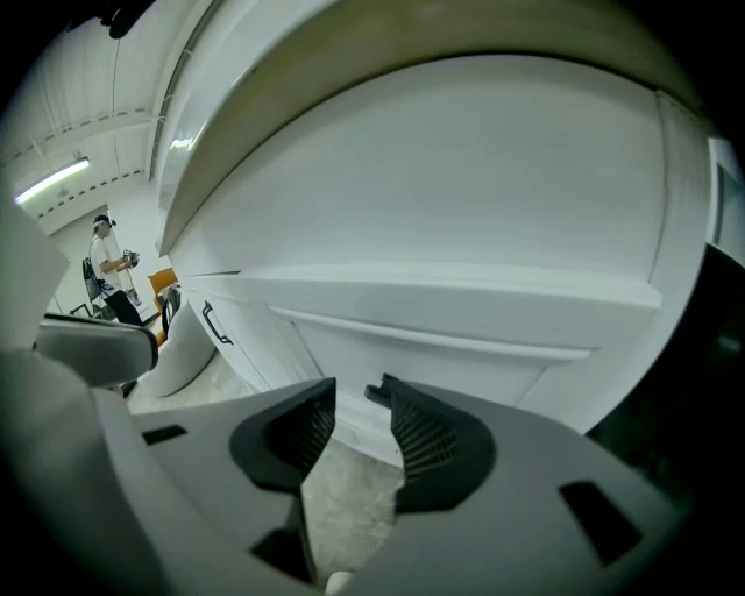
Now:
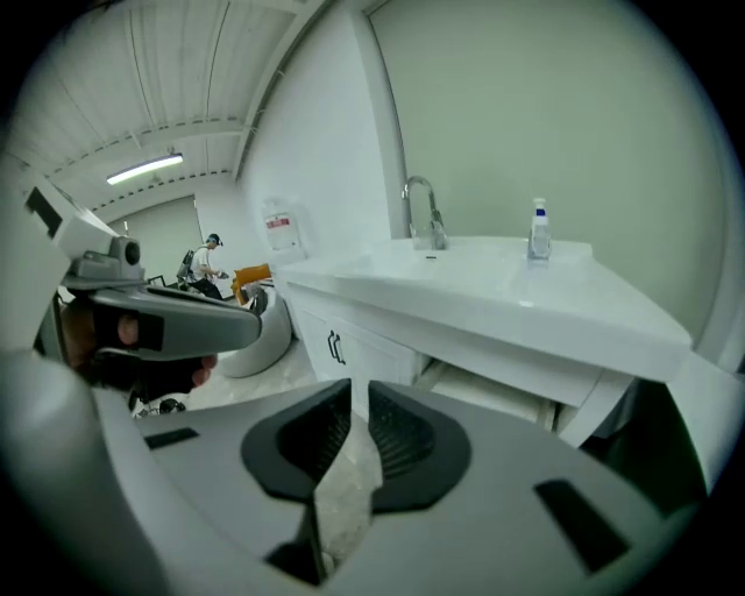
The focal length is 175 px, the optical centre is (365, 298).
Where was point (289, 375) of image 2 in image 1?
[216, 381]
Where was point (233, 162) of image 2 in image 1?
[144, 160]
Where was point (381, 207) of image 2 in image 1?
hidden
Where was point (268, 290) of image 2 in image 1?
[182, 291]
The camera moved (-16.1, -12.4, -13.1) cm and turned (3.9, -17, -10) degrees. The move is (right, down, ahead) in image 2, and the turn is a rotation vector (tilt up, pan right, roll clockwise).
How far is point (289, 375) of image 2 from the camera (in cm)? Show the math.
In image 1: (216, 381)
Lens distortion: too large to triangulate
Estimated depth ≈ 119.9 cm
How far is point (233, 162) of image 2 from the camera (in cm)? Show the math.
In image 1: (144, 160)
Lens distortion: too large to triangulate
Estimated depth ≈ 237.4 cm
